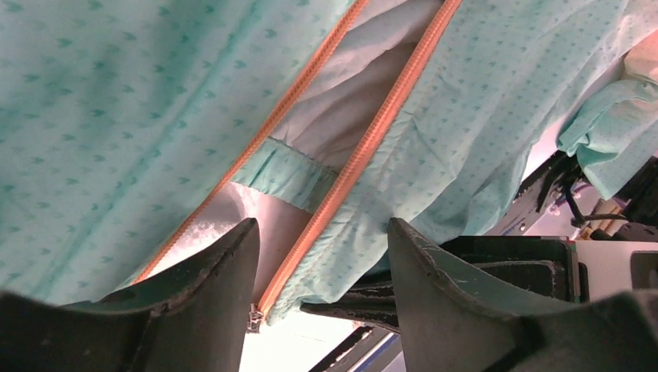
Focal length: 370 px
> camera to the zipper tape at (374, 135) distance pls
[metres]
Around 0.144 metres.
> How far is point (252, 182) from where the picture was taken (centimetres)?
Around 14.1 centimetres.
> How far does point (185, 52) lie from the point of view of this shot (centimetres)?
Around 9.2 centimetres.
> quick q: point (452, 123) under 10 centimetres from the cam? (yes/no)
No
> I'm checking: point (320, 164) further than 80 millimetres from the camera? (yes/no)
Yes
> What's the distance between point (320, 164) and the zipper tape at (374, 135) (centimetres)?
Somewhere around 2.8 centimetres.
